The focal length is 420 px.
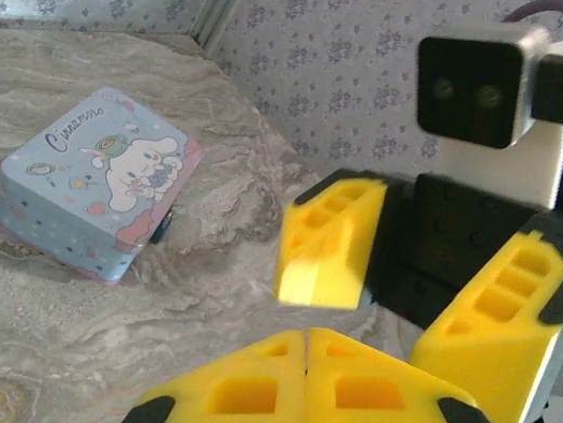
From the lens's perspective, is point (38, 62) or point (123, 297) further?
point (38, 62)

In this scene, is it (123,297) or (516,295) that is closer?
(516,295)

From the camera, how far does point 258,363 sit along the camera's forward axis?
75 mm

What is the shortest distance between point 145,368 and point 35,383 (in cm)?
8.5

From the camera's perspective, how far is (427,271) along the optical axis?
172 millimetres

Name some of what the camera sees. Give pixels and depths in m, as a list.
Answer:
- light-blue tin (94, 185): 0.370 m

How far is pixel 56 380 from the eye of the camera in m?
0.34

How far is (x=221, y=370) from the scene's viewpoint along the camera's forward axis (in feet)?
0.24

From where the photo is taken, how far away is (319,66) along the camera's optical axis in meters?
0.72

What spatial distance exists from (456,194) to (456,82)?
4.5cm

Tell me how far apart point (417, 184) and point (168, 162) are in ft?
1.05

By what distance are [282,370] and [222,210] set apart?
48.7cm

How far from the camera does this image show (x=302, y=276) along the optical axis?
15.0cm

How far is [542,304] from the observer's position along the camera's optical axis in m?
0.11

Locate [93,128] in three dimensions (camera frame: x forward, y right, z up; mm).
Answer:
(408, -182, 81)

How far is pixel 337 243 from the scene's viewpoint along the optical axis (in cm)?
15.5

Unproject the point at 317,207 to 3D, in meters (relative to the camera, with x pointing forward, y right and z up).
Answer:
(0.163, 0.014, 0.002)

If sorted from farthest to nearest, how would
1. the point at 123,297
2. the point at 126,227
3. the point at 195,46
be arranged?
1. the point at 195,46
2. the point at 123,297
3. the point at 126,227
